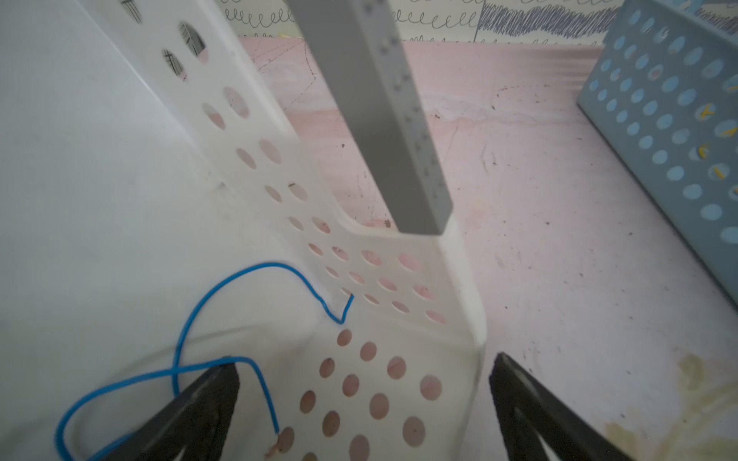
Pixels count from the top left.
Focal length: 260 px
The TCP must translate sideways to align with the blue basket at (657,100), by 195 mm right.
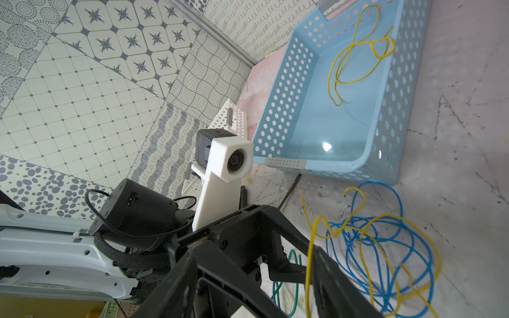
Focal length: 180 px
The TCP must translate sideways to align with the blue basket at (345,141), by 136 mm right.
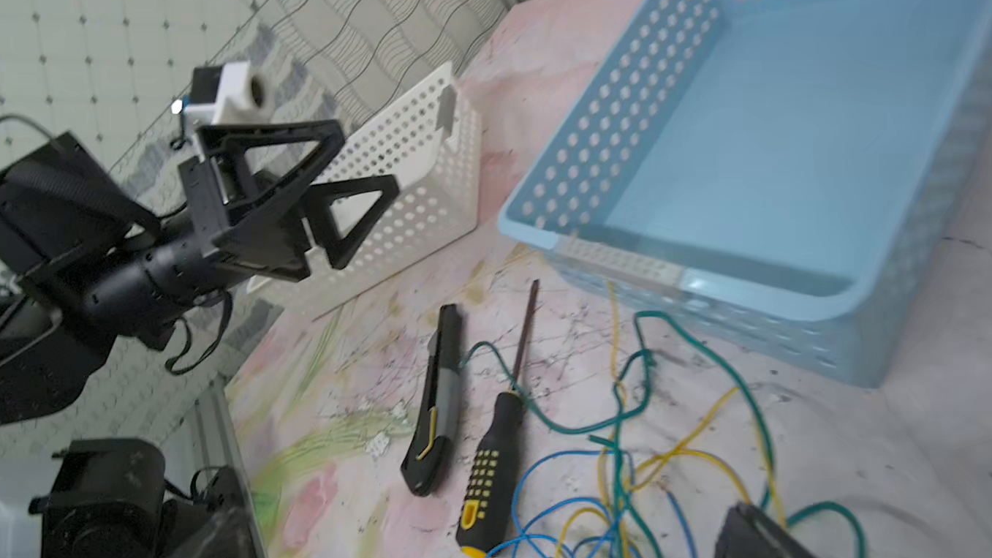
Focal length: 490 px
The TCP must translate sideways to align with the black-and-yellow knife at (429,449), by 36 mm left.
